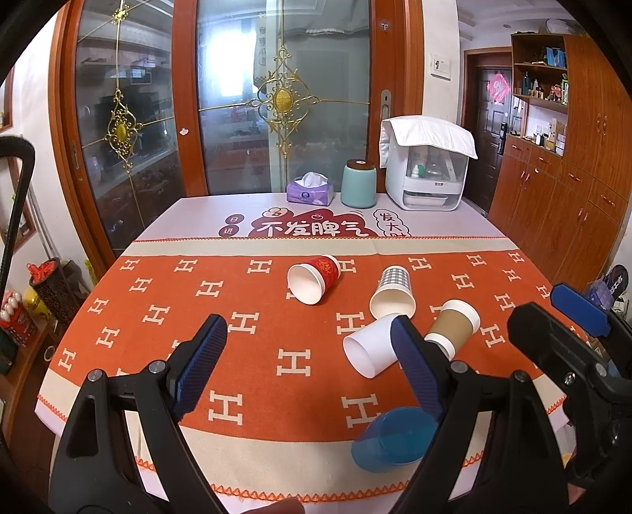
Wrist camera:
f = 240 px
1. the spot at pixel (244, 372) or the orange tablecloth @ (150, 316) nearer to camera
Looking at the spot at pixel (244, 372) and the orange tablecloth @ (150, 316), the camera sits closer to the spot at pixel (244, 372).
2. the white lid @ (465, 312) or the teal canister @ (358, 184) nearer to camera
Looking at the white lid @ (465, 312) and the teal canister @ (358, 184), the camera sits closer to the white lid.
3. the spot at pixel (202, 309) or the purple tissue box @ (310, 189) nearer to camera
Looking at the spot at pixel (202, 309) and the purple tissue box @ (310, 189), the camera sits closer to the spot at pixel (202, 309).
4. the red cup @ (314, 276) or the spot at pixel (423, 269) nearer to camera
Looking at the red cup @ (314, 276) and the spot at pixel (423, 269), the camera sits closer to the red cup @ (314, 276).
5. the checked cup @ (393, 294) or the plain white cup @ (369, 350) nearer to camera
Looking at the checked cup @ (393, 294) and the plain white cup @ (369, 350), the camera sits closer to the plain white cup.
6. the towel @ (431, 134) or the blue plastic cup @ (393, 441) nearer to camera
Looking at the towel @ (431, 134) and the blue plastic cup @ (393, 441), the camera sits closer to the blue plastic cup.
